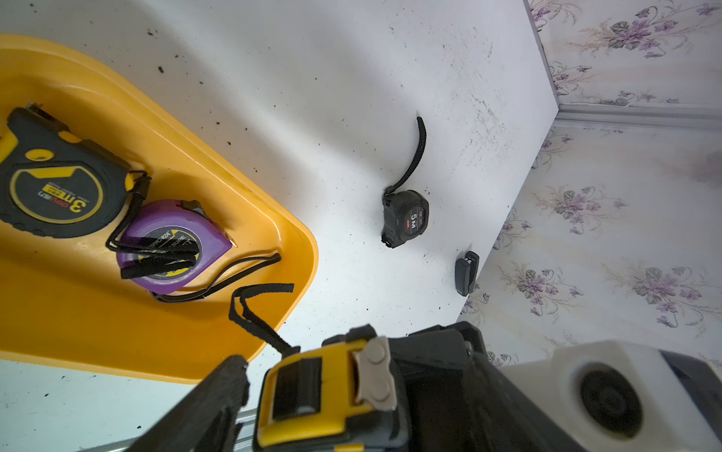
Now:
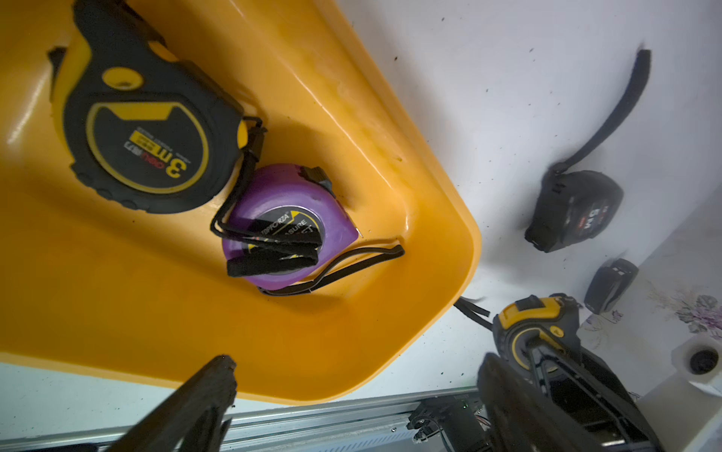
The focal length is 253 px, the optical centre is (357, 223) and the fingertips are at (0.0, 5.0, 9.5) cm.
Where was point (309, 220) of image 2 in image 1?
[187, 235]
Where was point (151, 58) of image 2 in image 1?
[59, 142]
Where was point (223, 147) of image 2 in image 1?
[114, 190]
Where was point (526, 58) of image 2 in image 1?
[341, 123]
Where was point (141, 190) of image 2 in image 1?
[49, 222]
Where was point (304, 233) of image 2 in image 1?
[184, 245]
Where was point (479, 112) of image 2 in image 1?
[318, 157]
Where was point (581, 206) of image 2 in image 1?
[402, 213]
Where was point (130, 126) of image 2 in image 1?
[43, 181]
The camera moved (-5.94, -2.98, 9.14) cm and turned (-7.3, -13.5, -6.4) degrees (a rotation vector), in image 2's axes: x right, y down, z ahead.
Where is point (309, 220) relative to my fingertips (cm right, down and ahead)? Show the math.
In image 1: (187, 235)
Lens distortion: small
Corrected for the turn = (187, 235) rotated by (7.3, 13.5, 6.4) degrees = (264, 189)
Parallax in x = 264 - 309 = -45 px
Pixels from centre = 264 - 357 = -93 px
Depth = (focal length × move right - pixels from centre × move ahead) / parallax = (253 × (-5.94) - (-93) × 9.14) / (-45) = (-1502.82 - (-850.02)) / (-45) = -652.8 / (-45) = 14.5 cm
Right of the camera = (x - centre x) × depth / focal length = (309 - 357) × 14.5 / 253 = -2.8 cm
Down from the camera = (y - centre y) × depth / focal length = (220 - 223) × 14.5 / 253 = -0.2 cm
From the fingertips = (right, down, depth) - fingertips = (-2.8, -0.2, 14.5) - (0.0, 5.0, 9.5) = (-2.8, -5.2, 5.0) cm
Between the fingers? no
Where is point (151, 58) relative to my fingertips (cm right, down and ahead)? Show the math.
In image 1: (59, 142)
Lens distortion: small
Corrected for the turn = (59, 142) rotated by (7.3, 13.5, 6.4) degrees = (172, 100)
Parallax in y = 100 - 58 = 42 px
Pixels from centre = 100 - 223 = -123 px
Depth = (focal length × move down - pixels from centre × move ahead) / parallax = (253 × (-2.98) - (-123) × 9.14) / 42 = (-753.94 - (-1124.22)) / 42 = 370.28 / 42 = 8.8 cm
Right of the camera ≈ -7.2 cm
Down from the camera ≈ -5.4 cm
From the fingertips = (right, down, depth) - fingertips = (-7.2, -5.4, 8.8) - (0.0, 5.0, 9.5) = (-7.2, -10.4, -0.7) cm
Between the fingers? no
